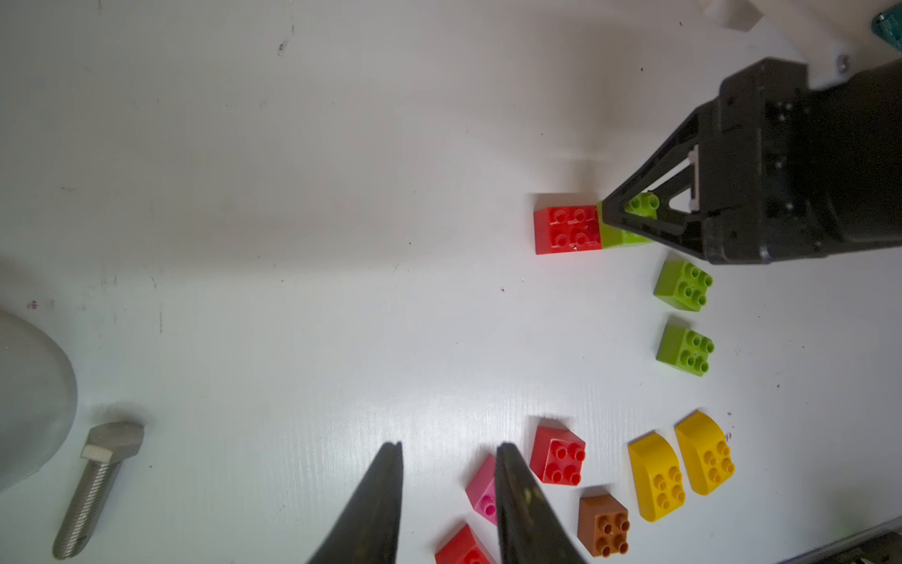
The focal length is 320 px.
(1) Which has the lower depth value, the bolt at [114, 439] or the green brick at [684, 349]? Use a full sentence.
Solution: Of the two, the bolt at [114, 439] and the green brick at [684, 349], the one nearest the camera is the bolt.
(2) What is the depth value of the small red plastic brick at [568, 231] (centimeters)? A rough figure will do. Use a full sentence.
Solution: The camera sees the small red plastic brick at [568, 231] at a depth of 24 centimeters.
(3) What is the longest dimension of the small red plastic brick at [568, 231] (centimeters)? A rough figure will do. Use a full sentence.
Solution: Lengthwise, the small red plastic brick at [568, 231] comes in at around 5 centimeters.
